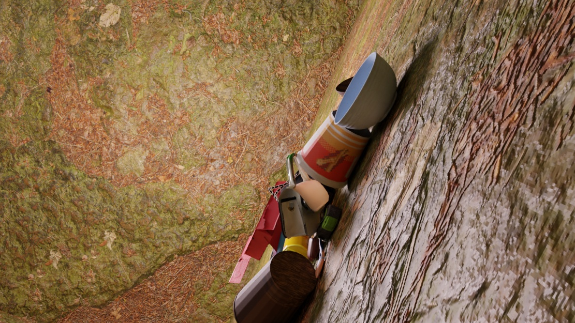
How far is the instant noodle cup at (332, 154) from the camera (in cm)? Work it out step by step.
Edge pixels: (335, 110), (301, 177)
Real span ≈ 15.6 cm
Span in the image = sqrt((335 - 301)^2 + (177 - 110)^2) = 75 px
Focal length ≈ 470 px
Depth = focal length * real span / span in the image = 470 * 15.6 / 75 = 97.8 cm
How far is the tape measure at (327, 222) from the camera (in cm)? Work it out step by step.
Edge pixels: (335, 206), (322, 239)
Real span ≈ 7.4 cm
Span in the image = sqrt((335 - 322)^2 + (239 - 206)^2) = 35 px
Depth = focal length * real span / span in the image = 470 * 7.4 / 35 = 99.4 cm
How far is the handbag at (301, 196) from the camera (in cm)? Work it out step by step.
Edge pixels: (293, 154), (286, 237)
Real span ≈ 18.0 cm
Span in the image = sqrt((293 - 286)^2 + (237 - 154)^2) = 83 px
Depth = focal length * real span / span in the image = 470 * 18.0 / 83 = 101.9 cm
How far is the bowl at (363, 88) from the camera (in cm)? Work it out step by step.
Edge pixels: (383, 58), (343, 127)
Real span ≈ 15.0 cm
Span in the image = sqrt((383 - 343)^2 + (127 - 58)^2) = 80 px
Depth = focal length * real span / span in the image = 470 * 15.0 / 80 = 88.1 cm
